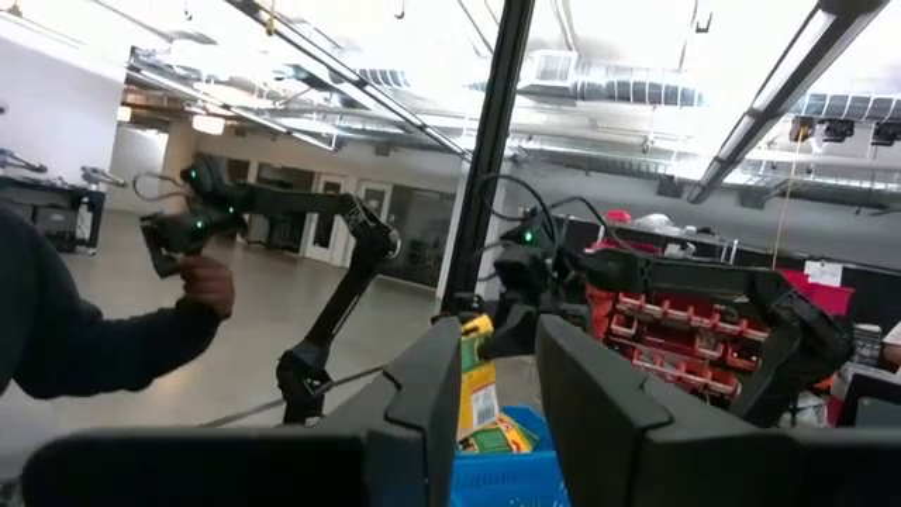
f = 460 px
1. Across and up/down, how far is the blue tray near (499,479) from where the TCP is pointing? No need to be exact.
3 centimetres right; 29 centimetres down
2. How far does the yellow pack near (480,407) sit from the gripper fingertips? No need to be exact.
40 centimetres
